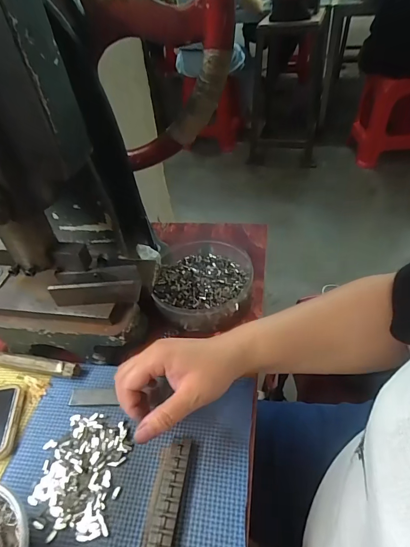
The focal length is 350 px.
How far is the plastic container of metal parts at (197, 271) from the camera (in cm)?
48.1
